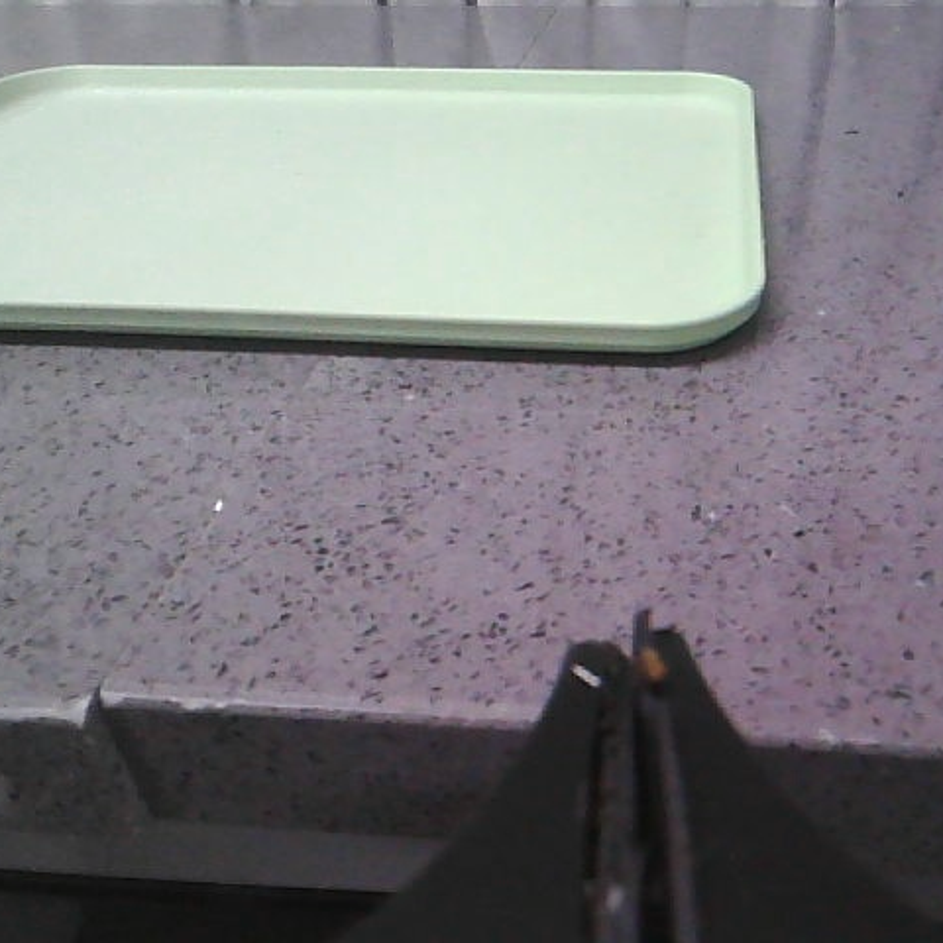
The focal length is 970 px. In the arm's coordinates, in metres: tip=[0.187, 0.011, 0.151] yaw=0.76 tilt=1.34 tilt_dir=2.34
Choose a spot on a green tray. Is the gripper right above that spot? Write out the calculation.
Green tray: pixel (480, 207)
Where the gripper would land: (650, 929)
Error right in the picture ≈ -0.056 m
Error up in the picture ≈ 0.277 m
Picture right, in the arm's axes = (cos(yaw), sin(yaw)) = (cos(0.76), sin(0.76)) = (0.725, 0.689)
Picture up, in the arm's axes = (-sin(yaw), cos(yaw)) = (-0.689, 0.725)
Move = error right · picture right + error up · picture up = -0.056 · (0.725, 0.689) + 0.277 · (-0.689, 0.725) = (-0.231, 0.162) m
Goal = tip + move = (0.187, 0.011) + (-0.231, 0.162) = (-0.044, 0.173) m
Length of the move = √((-0.231)² + 0.162²) = 0.282 m
Lined up (within 0.02 m)? 0.282 ≥ 0.02, so no
